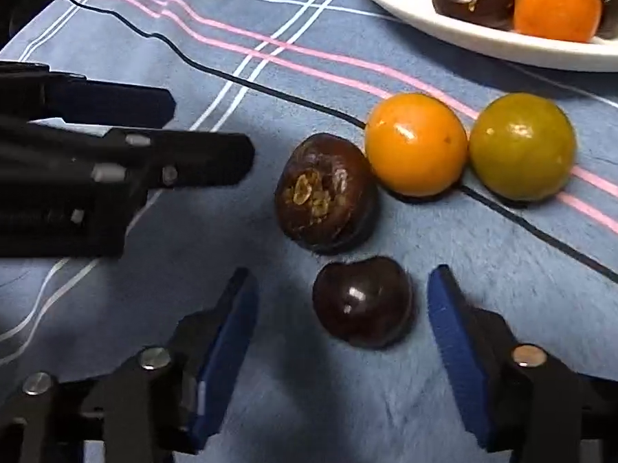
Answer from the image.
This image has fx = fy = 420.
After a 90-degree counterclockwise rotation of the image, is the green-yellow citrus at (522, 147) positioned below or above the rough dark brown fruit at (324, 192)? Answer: above
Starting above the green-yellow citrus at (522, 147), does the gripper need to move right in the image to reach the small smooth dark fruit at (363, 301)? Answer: no
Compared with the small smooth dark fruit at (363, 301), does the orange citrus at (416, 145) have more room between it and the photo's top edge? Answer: no
